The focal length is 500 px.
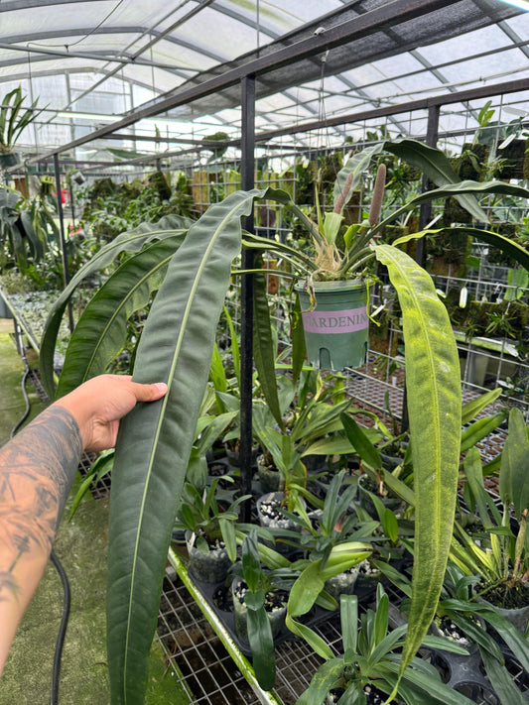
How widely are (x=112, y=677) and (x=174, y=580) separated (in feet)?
3.97

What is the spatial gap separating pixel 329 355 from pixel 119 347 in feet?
1.22

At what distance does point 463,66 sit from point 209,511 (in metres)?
6.23

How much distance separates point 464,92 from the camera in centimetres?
114

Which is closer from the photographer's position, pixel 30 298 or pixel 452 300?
pixel 452 300

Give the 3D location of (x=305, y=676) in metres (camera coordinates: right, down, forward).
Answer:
(0.08, 0.67, 1.04)

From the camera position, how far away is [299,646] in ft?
3.57

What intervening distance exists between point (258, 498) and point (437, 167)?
3.14 feet

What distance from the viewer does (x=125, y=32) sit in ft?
21.3

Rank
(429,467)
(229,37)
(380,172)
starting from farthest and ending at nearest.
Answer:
(229,37) > (380,172) > (429,467)

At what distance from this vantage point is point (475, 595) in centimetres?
90

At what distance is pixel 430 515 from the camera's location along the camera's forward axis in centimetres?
39

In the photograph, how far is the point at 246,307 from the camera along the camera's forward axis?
3.37ft

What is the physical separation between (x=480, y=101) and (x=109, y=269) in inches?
247

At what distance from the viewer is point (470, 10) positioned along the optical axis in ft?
3.83

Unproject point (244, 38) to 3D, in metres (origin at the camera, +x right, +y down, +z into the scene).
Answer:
(-0.25, -3.99, 6.39)

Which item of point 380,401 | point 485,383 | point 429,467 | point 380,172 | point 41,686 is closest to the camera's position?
point 429,467

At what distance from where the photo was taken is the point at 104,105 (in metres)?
9.31

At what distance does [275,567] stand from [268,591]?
0.05 m

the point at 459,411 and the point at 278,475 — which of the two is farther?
the point at 278,475

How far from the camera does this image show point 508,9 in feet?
3.94

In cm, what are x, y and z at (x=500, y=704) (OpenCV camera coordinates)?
(39, 59, 84)
